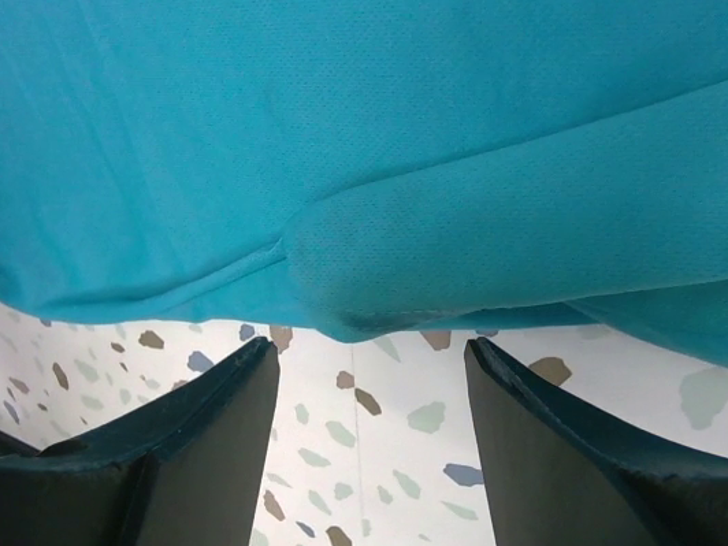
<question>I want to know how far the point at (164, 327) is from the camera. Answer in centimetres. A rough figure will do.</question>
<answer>Maybe 26cm.</answer>
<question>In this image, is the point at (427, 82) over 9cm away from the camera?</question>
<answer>Yes</answer>
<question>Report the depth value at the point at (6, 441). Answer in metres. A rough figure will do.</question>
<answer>It's roughly 0.43m from the lens.</answer>
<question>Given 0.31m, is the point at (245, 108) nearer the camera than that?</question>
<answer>Yes</answer>
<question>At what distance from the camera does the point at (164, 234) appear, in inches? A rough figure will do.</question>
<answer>Its depth is about 9in.</answer>
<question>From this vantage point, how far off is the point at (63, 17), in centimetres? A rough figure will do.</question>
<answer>21cm or so.</answer>
